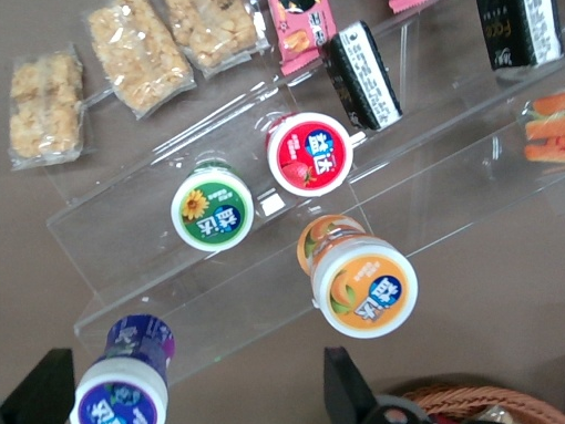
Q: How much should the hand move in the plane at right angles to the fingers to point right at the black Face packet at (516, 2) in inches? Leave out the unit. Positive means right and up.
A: (8.2, 6.9)
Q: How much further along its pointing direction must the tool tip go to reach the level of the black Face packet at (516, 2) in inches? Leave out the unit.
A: 6.4
